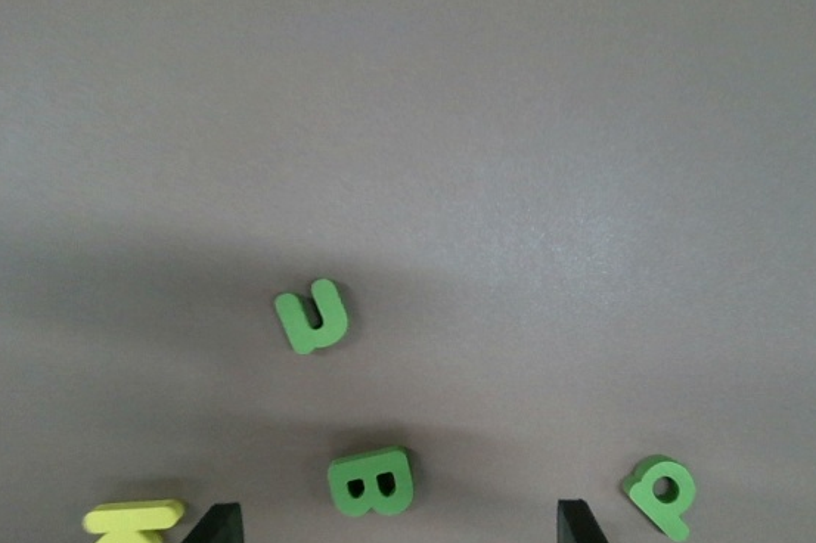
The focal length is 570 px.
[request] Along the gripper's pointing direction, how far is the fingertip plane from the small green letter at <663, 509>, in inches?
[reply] 2.4
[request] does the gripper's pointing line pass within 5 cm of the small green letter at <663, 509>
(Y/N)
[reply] N
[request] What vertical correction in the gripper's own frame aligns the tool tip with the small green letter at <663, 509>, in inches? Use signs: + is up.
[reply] -1.2
